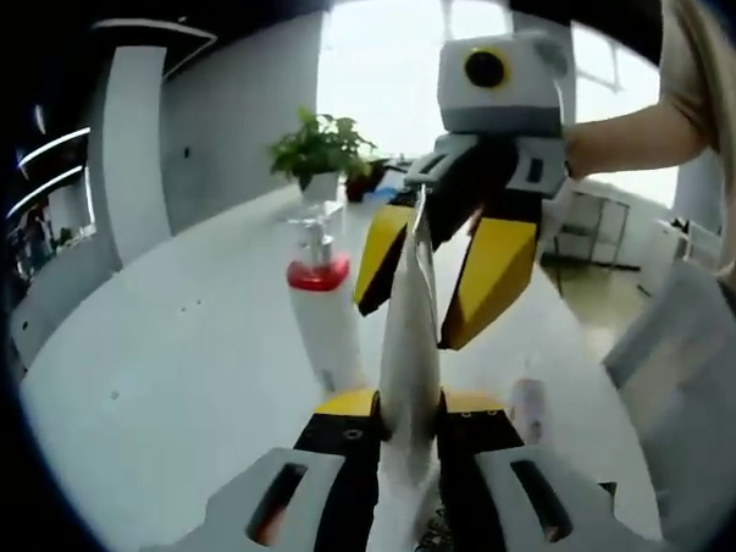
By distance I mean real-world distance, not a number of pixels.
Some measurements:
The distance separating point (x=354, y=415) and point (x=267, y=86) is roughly 273 cm.
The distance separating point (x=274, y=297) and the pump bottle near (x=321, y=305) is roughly 25 cm.
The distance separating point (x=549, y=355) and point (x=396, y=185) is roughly 72 cm.
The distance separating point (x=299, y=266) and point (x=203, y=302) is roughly 33 cm.
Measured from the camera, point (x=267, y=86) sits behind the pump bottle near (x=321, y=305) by 168 cm.
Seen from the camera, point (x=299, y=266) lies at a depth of 16 cm.
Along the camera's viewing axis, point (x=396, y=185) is 82 cm out.
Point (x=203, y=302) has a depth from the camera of 38 cm.
